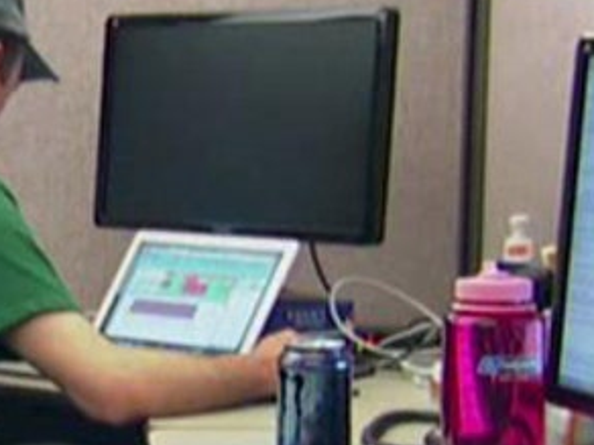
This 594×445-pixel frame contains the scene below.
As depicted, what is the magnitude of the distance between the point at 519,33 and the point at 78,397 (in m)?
0.89

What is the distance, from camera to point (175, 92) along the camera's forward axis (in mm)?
2329

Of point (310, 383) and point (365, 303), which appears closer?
point (310, 383)

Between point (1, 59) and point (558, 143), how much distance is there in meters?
0.71

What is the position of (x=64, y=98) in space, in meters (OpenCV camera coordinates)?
(-0.35, -0.18, 2.53)

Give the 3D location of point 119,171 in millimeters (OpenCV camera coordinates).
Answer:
(-249, -72, 2382)

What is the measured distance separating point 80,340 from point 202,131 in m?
0.51

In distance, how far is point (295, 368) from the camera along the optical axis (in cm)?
136

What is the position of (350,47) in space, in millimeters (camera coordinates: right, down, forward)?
(67, -221, 2199)

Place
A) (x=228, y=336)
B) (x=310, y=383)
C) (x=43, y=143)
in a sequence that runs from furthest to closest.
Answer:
(x=43, y=143), (x=228, y=336), (x=310, y=383)

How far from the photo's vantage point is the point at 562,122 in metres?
2.19

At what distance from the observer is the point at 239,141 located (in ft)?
7.44

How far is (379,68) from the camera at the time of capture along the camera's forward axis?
7.12 feet

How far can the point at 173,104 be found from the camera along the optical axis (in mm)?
2332

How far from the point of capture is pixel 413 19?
256 centimetres

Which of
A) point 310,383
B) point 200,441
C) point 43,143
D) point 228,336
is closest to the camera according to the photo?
point 310,383

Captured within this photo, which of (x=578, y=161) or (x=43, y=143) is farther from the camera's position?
(x=43, y=143)

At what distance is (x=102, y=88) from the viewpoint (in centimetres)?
241

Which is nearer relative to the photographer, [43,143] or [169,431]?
[169,431]

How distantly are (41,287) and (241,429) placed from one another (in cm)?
28

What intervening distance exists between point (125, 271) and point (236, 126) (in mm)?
245

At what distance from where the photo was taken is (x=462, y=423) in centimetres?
142

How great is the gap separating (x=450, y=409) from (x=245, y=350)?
65 centimetres
